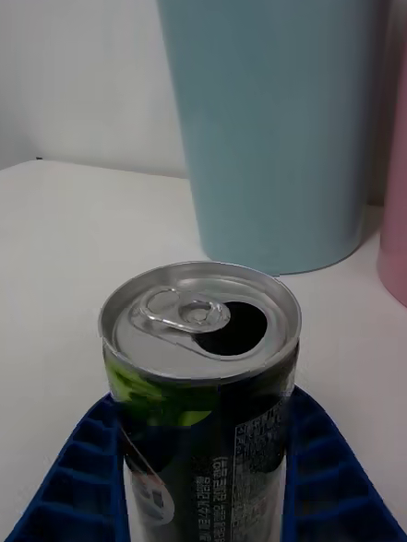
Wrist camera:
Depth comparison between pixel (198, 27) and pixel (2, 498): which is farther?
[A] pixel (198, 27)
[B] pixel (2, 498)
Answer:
A
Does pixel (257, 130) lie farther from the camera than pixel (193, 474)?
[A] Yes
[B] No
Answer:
A
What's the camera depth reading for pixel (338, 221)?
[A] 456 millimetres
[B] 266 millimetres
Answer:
B
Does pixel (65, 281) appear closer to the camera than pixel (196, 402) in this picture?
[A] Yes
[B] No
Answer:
B
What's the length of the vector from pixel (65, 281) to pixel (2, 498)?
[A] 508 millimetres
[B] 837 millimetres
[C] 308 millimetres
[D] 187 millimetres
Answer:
D
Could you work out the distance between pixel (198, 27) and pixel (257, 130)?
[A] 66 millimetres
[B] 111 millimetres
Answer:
A
